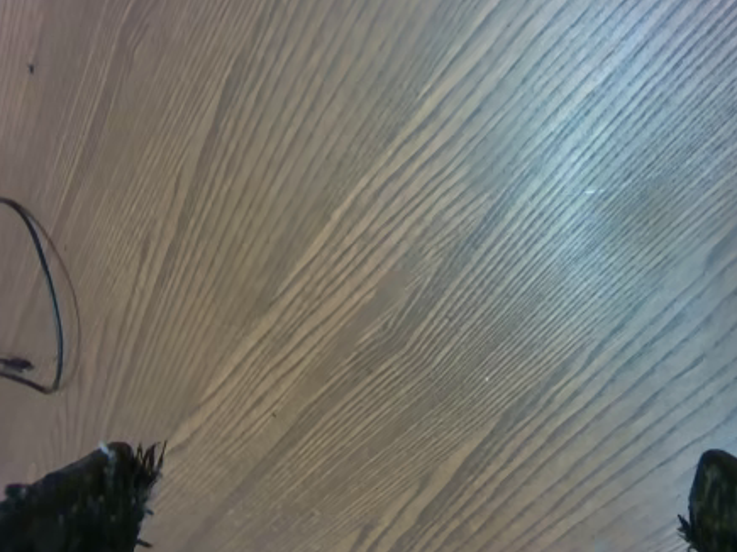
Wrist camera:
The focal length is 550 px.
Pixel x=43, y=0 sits 462 millimetres from the camera.
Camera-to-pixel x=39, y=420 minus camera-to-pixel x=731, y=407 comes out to 375 millimetres.
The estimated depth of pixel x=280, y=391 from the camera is 422 millimetres.
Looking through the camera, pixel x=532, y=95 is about 274 millimetres away.
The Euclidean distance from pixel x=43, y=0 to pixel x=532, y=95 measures 410 millimetres.
